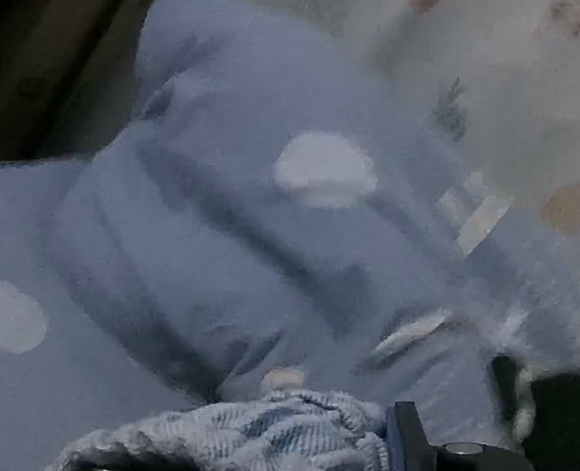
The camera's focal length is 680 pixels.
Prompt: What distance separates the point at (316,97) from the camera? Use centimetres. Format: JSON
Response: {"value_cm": 66.3}

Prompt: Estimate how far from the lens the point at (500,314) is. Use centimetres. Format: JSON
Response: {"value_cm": 65.5}

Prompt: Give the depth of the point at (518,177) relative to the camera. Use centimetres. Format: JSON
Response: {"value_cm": 106.0}

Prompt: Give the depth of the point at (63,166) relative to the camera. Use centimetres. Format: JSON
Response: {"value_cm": 84.6}

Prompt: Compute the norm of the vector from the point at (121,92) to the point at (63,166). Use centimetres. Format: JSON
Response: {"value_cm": 30.6}

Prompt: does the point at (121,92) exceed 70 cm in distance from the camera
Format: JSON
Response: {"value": true}

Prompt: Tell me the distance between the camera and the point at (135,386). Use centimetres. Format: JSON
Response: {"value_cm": 57.1}

